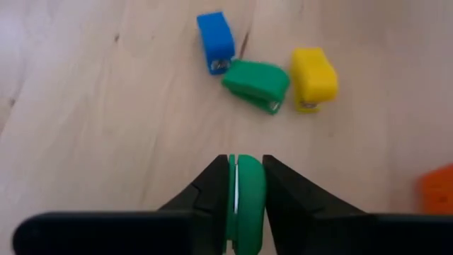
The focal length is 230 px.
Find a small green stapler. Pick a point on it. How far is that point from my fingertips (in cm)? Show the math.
Where the fingertips would meet: pixel (247, 167), depth ≈ 10.9 cm
Small green stapler: pixel (246, 202), depth ≈ 8.3 cm
Forward = object depth - fingertip depth = 8.3 - 10.9 = -2.6 cm
Right of the fingertips ≈ -0.3 cm
Down from the fingertips ≈ 0.8 cm
Total distance = √(forward² + right² + down²) = √((-2.6)² + (-0.3)² + 0.8²) = 2.7 cm
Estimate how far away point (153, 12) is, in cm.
16.5
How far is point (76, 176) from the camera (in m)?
0.133
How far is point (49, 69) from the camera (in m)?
0.151
